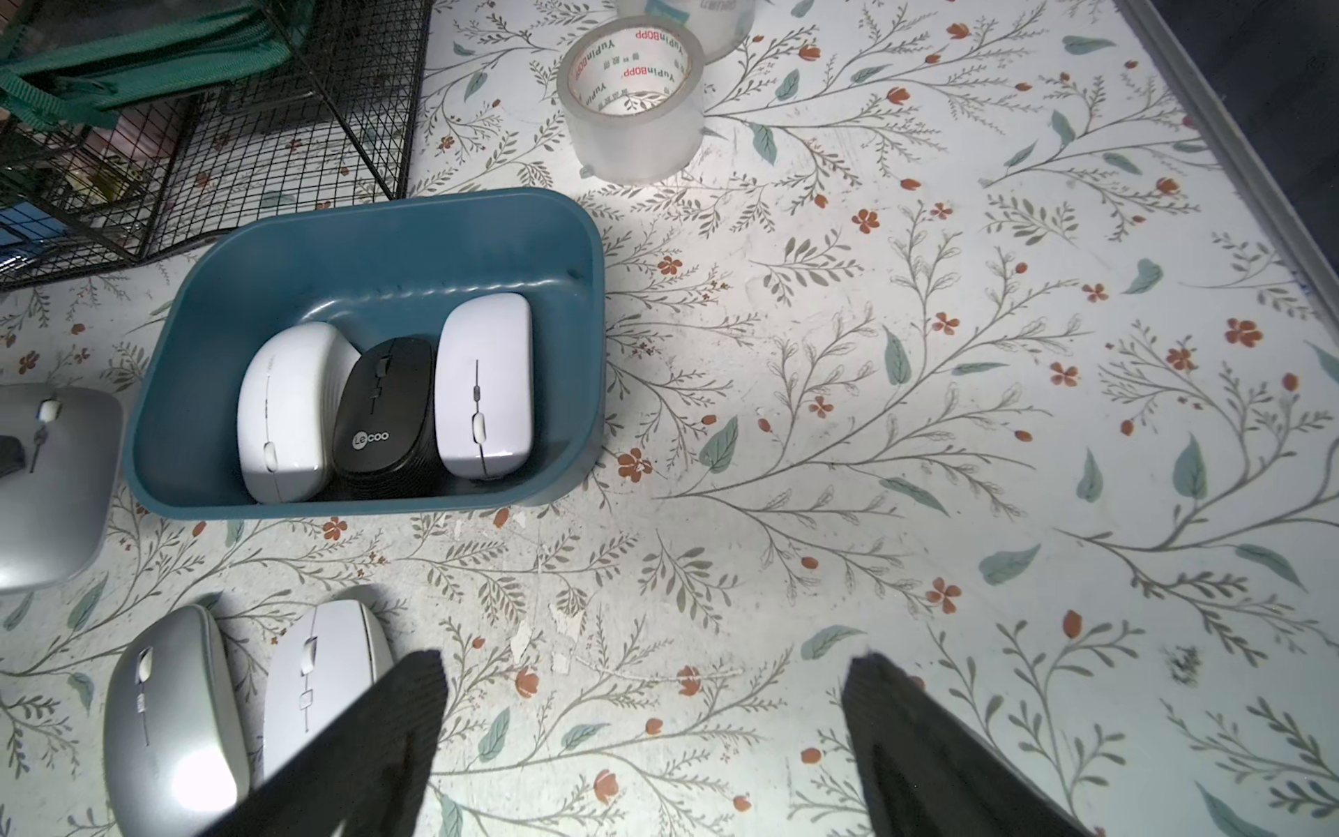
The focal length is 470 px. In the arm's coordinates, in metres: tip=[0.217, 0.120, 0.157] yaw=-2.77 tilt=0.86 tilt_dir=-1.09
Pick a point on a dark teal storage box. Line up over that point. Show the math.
Dark teal storage box: pixel (374, 271)
Going straight down, the gripper lands at: (690, 641)
Error right in the picture ≈ -0.198 m
Error up in the picture ≈ 0.204 m
Picture right, in the arm's axes = (cos(yaw), sin(yaw)) = (cos(-2.77), sin(-2.77)) = (-0.932, -0.363)
Picture up, in the arm's axes = (-sin(yaw), cos(yaw)) = (0.363, -0.932)
Move = error right * picture right + error up * picture up = -0.198 * (-0.932, -0.363) + 0.204 * (0.363, -0.932) = (0.259, -0.118) m
Target = tip + move = (0.217, 0.120) + (0.259, -0.118) = (0.476, 0.002) m
Distance to move = sqrt(0.259^2 + (-0.118)^2) = 0.285 m
Already lined up (within 0.02 m)? 0.285 >= 0.02, so no
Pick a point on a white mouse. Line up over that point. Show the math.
White mouse: pixel (304, 361)
Going straight down, the gripper lands at: (690, 641)
Error right in the picture ≈ -0.221 m
Error up in the picture ≈ 0.140 m
Picture right, in the arm's axes = (cos(yaw), sin(yaw)) = (cos(-2.77), sin(-2.77)) = (-0.932, -0.363)
Picture up, in the arm's axes = (-sin(yaw), cos(yaw)) = (0.363, -0.932)
Move = error right * picture right + error up * picture up = -0.221 * (-0.932, -0.363) + 0.140 * (0.363, -0.932) = (0.257, -0.050) m
Target = tip + move = (0.217, 0.120) + (0.257, -0.050) = (0.474, 0.070) m
Distance to move = sqrt(0.257^2 + (-0.050)^2) = 0.262 m
Already lined up (within 0.02 m)? 0.262 >= 0.02, so no
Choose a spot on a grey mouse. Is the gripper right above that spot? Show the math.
Grey mouse: pixel (174, 748)
Going straight down, the gripper lands at: (690, 641)
Error right in the picture ≈ -0.245 m
Error up in the picture ≈ -0.044 m
Picture right, in the arm's axes = (cos(yaw), sin(yaw)) = (cos(-2.77), sin(-2.77)) = (-0.932, -0.363)
Picture up, in the arm's axes = (-sin(yaw), cos(yaw)) = (0.363, -0.932)
Move = error right * picture right + error up * picture up = -0.245 * (-0.932, -0.363) + (-0.044) * (0.363, -0.932) = (0.212, 0.130) m
Target = tip + move = (0.217, 0.120) + (0.212, 0.130) = (0.429, 0.250) m
Distance to move = sqrt(0.212^2 + 0.130^2) = 0.249 m
Lined up (within 0.02 m)? 0.249 >= 0.02, so no
